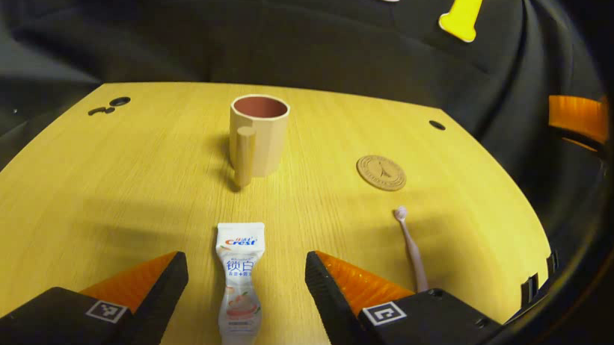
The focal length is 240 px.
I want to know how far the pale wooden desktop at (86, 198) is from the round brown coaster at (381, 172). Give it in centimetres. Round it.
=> About 46 centimetres, straight-line.
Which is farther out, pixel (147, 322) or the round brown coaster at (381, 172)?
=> The farther one is the round brown coaster at (381, 172).
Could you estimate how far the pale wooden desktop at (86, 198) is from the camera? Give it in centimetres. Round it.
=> It's roughly 21 centimetres from the lens.
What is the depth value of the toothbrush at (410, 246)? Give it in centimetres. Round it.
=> Estimated at 30 centimetres.
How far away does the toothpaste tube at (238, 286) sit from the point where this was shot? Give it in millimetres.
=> The camera is 186 millimetres from the toothpaste tube at (238, 286).
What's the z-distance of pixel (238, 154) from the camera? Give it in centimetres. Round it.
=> It's roughly 26 centimetres from the lens.
